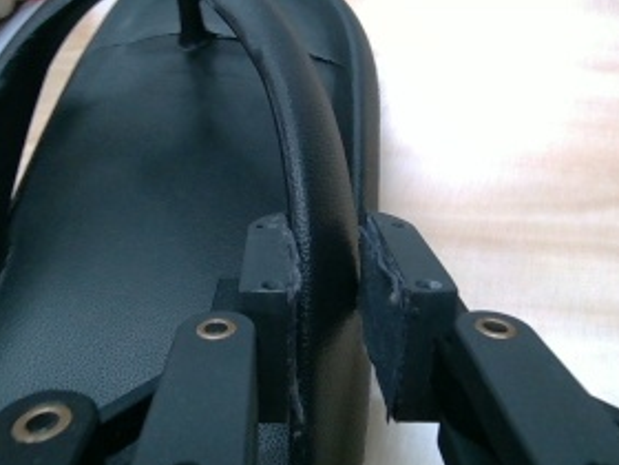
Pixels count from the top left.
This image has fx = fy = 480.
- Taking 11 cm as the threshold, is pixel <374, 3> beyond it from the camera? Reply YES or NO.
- YES
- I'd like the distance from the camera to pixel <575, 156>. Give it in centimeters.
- 16.4 cm
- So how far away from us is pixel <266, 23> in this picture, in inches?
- 4.3 in
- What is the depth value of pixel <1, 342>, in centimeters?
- 14.3 cm
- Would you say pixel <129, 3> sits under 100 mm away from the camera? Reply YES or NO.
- NO
